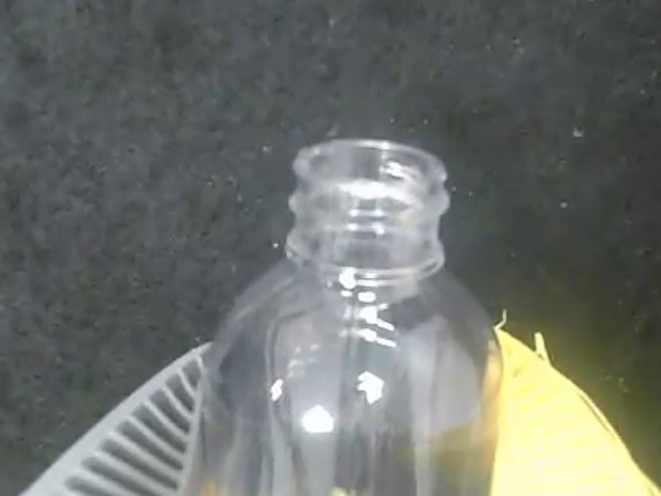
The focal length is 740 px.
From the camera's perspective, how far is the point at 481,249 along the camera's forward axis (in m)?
0.137

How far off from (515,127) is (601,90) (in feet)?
0.052

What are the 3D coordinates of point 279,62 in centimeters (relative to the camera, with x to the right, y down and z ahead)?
(-0.9, -3.1, 12.5)

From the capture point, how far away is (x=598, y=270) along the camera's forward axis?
139 millimetres

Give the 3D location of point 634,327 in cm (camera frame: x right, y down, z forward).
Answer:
(5.9, 1.6, 14.3)

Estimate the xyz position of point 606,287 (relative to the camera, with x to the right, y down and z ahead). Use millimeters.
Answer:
(53, 7, 140)

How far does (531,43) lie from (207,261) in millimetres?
68

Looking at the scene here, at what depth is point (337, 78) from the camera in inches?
4.98

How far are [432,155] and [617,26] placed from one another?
0.124ft

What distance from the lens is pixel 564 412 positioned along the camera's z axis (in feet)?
0.346

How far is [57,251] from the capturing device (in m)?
0.134

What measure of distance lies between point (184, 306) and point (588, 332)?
0.078m

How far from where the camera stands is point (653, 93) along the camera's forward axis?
5.09 inches

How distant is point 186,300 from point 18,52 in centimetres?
5.0

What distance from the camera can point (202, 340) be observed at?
141 millimetres

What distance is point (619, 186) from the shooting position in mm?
134

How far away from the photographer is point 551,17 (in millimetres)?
125

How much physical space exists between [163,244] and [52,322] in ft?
0.085
